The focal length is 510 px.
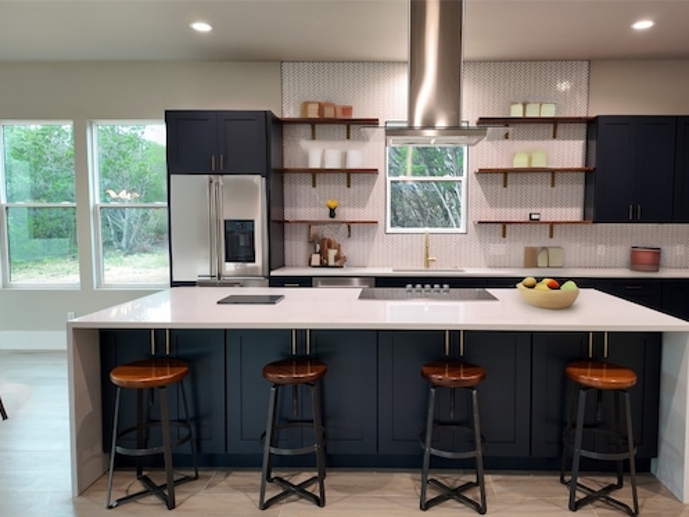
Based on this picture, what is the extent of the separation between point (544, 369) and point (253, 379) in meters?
1.57

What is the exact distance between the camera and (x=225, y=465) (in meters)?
2.91

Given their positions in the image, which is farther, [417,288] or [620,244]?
[620,244]

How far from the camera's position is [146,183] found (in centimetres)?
558

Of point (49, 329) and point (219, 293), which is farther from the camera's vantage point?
point (49, 329)

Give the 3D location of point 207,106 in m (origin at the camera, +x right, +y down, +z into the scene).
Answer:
(-1.39, -1.56, 5.33)

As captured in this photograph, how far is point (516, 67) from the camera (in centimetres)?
501

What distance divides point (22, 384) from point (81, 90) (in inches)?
116

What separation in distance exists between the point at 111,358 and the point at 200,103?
327 cm

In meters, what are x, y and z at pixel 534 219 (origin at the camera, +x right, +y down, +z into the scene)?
(1.90, -0.39, 4.96)

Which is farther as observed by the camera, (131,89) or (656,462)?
(131,89)

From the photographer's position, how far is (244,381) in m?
2.80

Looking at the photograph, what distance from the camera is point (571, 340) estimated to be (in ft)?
8.60

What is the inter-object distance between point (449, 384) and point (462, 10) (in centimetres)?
231

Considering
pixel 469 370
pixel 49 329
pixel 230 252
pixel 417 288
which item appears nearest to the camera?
pixel 469 370

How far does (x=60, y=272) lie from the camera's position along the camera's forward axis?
5.74 m

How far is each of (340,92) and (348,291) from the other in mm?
2642

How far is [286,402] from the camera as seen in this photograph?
9.08 feet

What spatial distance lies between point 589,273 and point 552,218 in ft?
2.52

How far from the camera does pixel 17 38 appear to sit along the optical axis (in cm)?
471

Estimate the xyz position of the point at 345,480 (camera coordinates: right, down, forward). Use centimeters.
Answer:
(1, 119, 273)

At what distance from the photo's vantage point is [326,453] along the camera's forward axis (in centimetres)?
283

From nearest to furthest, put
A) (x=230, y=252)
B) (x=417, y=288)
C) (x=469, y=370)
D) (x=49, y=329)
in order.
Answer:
(x=469, y=370)
(x=417, y=288)
(x=230, y=252)
(x=49, y=329)
